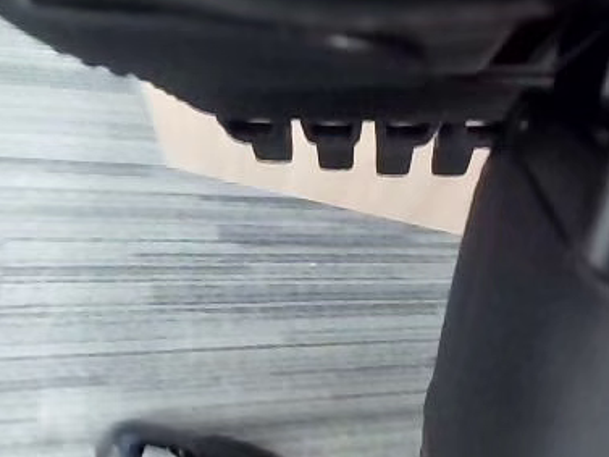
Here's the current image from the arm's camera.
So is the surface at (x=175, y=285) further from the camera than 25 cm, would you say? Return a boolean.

true

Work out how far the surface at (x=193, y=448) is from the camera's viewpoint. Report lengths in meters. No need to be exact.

It's 0.54 m away.

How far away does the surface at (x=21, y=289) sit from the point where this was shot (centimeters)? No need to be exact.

The camera is 58 cm from the surface at (x=21, y=289).

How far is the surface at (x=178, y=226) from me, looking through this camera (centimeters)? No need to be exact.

I'd estimate 62 cm.

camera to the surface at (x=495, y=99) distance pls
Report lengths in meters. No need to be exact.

0.06 m from the camera.

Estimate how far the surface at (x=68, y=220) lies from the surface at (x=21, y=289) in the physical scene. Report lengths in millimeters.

I get 90 mm.

